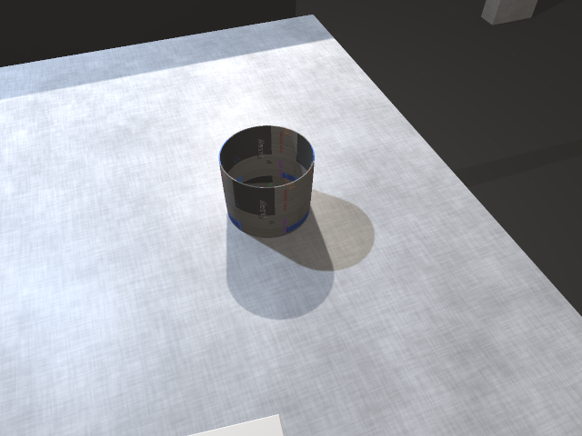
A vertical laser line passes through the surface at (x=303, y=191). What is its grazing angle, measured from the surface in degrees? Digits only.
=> 2
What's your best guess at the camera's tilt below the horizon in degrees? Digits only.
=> 48
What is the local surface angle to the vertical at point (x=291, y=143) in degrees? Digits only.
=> 1
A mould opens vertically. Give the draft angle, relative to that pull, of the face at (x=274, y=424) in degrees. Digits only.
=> 90
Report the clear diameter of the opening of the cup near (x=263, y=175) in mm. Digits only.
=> 91
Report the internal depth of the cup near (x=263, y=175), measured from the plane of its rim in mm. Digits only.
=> 69
